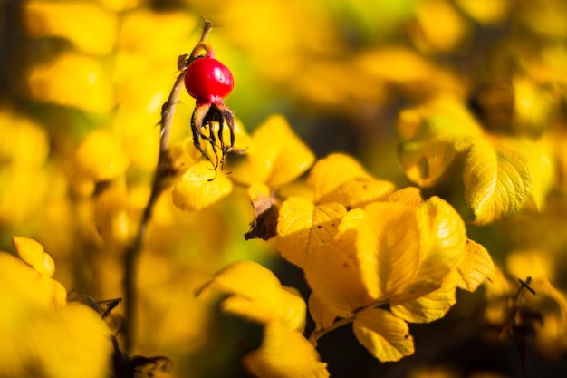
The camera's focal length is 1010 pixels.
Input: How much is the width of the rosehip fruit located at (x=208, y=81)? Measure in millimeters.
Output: 20
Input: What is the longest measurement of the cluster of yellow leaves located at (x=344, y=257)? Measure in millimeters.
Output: 122
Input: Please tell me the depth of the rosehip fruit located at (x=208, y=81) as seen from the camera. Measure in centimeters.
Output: 39.9
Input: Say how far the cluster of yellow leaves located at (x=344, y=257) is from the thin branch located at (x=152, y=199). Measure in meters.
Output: 0.093
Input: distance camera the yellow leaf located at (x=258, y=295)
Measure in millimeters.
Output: 392
